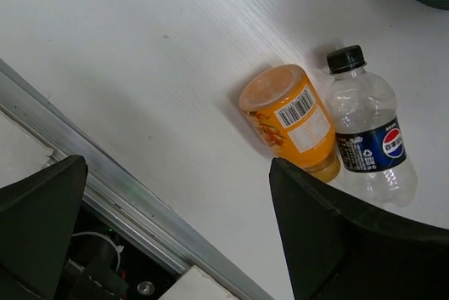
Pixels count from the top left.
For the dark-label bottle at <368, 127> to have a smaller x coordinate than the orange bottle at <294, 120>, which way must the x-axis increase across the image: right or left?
Left.
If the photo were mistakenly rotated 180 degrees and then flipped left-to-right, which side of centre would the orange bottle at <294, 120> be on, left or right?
Right.
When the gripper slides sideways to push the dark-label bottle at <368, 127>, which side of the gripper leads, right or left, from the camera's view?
Right.
